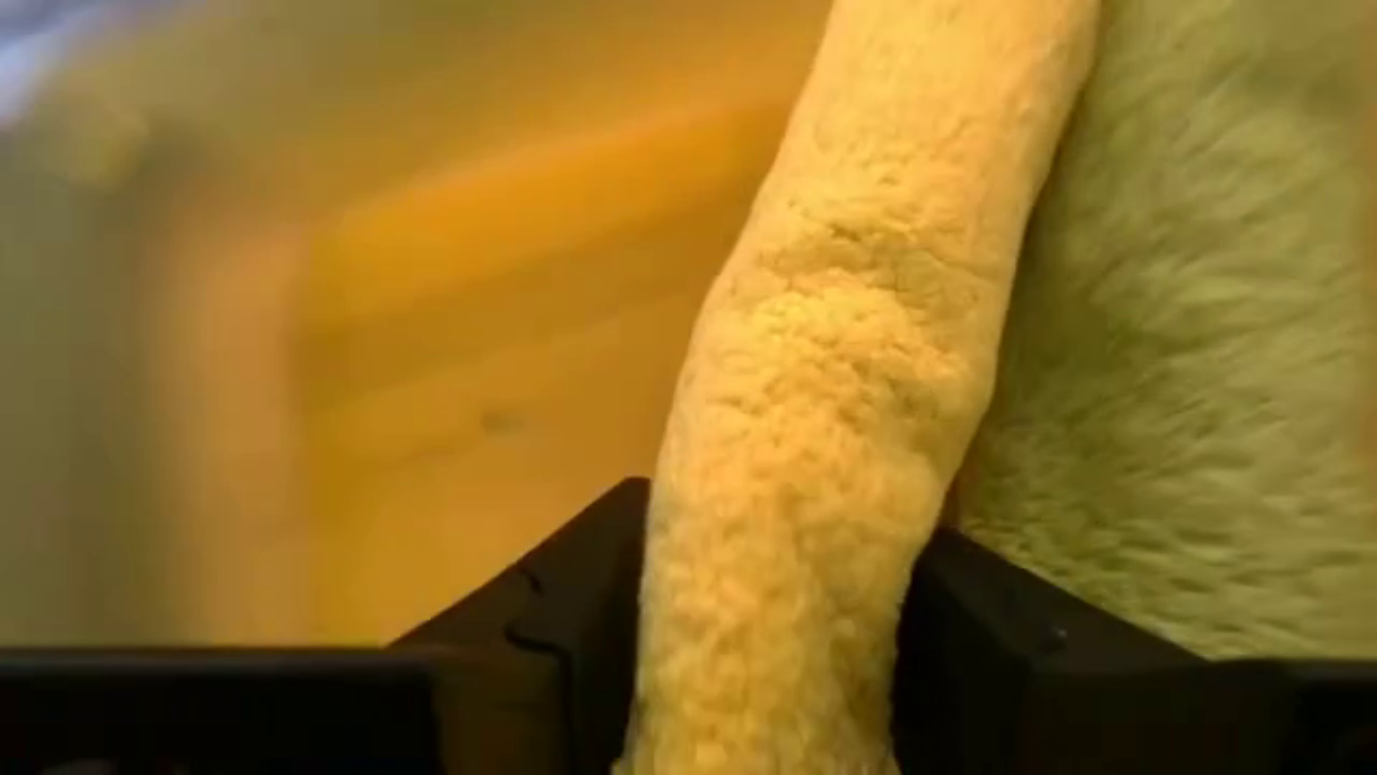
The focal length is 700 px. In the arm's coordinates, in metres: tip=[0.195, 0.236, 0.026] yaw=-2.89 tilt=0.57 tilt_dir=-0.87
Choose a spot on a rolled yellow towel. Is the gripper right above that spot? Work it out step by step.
Rolled yellow towel: at (850, 410)
Going straight down, the gripper lands at: (758, 515)
Gap right in the image ≈ 0.016 m
Gap up in the image ≈ 0.011 m
Image right, in the arm's axes = (cos(yaw), sin(yaw)) = (cos(-2.89), sin(-2.89)) = (-0.969, -0.249)
Image up, in the arm's axes = (-sin(yaw), cos(yaw)) = (0.249, -0.969)
Move = gap right × image right + gap up × image up = 0.016 × (-0.969, -0.249) + 0.011 × (0.249, -0.969) = (-0.013, -0.015) m
Goal = tip + move = (0.195, 0.236) + (-0.013, -0.015) = (0.182, 0.221) m
Distance to move = √((-0.013)² + (-0.015)²) = 0.01985 m
Lined up (within 0.02 m)? 0.01985 < 0.02, so yes
